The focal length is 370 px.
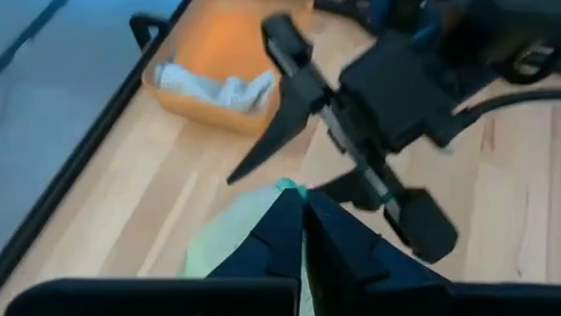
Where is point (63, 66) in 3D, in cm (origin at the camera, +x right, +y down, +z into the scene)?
(-104.7, -43.9, 172.2)

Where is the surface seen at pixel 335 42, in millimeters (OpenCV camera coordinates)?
(96, -201, 639)

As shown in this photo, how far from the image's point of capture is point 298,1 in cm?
62.0

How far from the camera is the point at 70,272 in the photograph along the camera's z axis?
456 millimetres

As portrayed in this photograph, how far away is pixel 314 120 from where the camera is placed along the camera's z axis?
0.565 metres

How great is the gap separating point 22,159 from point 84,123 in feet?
0.925

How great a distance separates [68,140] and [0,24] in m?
0.893

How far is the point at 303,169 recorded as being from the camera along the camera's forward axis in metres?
0.527

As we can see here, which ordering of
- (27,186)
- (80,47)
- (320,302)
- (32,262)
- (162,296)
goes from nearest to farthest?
(162,296), (320,302), (32,262), (27,186), (80,47)

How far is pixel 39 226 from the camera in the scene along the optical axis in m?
0.476

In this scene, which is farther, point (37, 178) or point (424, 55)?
point (37, 178)

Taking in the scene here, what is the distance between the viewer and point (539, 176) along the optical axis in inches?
20.81

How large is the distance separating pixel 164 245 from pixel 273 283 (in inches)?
18.61

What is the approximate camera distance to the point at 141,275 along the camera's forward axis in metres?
0.456

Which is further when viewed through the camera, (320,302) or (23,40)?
(23,40)

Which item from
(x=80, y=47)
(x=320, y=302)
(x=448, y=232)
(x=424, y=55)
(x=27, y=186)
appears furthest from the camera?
(x=80, y=47)

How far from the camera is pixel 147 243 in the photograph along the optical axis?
474 mm

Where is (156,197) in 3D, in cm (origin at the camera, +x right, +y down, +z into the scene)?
(-17.0, 5.5, 50.3)

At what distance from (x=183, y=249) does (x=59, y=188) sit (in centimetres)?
19.3

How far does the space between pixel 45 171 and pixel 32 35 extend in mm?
817

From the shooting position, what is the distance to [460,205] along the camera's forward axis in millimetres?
506

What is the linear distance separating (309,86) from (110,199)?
0.375 meters

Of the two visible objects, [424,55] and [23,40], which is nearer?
[424,55]
